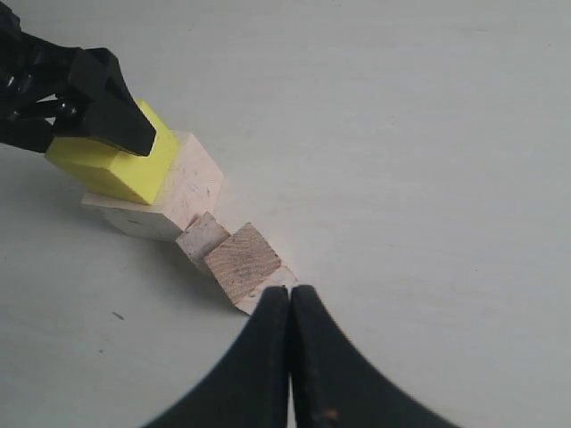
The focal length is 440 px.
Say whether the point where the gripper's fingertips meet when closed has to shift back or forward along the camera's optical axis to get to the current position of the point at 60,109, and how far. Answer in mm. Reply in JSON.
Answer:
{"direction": "forward", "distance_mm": 128}

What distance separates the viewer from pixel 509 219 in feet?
1.17

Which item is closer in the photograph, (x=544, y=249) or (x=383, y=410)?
(x=383, y=410)

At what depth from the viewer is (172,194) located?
0.36 meters

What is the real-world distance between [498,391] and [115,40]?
580 millimetres

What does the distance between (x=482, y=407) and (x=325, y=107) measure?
296 mm

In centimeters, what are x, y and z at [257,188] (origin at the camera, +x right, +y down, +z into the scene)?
(-2.6, -0.8, 43.1)

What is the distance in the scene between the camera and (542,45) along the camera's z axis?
423 mm

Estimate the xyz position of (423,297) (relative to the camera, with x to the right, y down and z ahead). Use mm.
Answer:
(109, 79, 347)

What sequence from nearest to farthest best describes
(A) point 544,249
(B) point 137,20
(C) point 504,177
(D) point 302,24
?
(A) point 544,249, (C) point 504,177, (D) point 302,24, (B) point 137,20

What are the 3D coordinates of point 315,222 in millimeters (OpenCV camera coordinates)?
(28, 23, 399)

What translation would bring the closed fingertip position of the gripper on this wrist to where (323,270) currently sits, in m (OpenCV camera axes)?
(0.032, 0.030, 0.257)

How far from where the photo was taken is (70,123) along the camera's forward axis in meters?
0.25

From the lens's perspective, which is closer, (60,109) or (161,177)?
(60,109)

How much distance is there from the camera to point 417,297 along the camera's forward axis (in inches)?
13.69

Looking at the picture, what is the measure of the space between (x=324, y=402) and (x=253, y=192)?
367 mm

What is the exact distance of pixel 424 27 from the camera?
0.47 metres

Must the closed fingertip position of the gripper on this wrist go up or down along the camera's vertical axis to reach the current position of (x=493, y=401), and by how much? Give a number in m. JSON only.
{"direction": "down", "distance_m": 0.107}

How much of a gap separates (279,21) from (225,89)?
11.0cm

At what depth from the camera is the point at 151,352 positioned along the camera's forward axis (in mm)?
385

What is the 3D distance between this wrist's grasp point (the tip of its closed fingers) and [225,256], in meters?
0.23

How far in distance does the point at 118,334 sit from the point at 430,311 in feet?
0.89

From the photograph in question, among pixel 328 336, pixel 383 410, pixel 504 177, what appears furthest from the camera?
pixel 504 177

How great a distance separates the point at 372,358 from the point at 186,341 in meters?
0.16

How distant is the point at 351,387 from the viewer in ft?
0.23

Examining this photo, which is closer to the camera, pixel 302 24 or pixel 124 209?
pixel 124 209

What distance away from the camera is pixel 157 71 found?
1.777 ft
